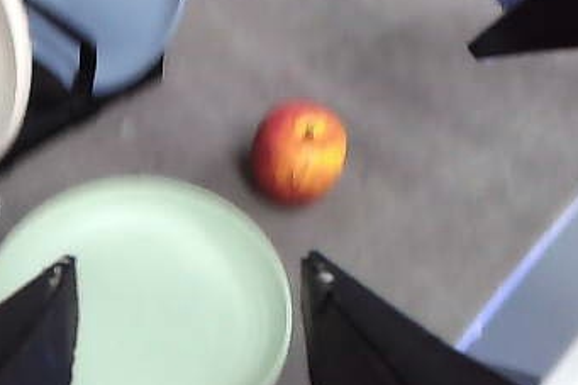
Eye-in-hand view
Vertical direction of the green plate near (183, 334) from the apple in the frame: down
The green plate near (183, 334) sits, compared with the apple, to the left in the photo.
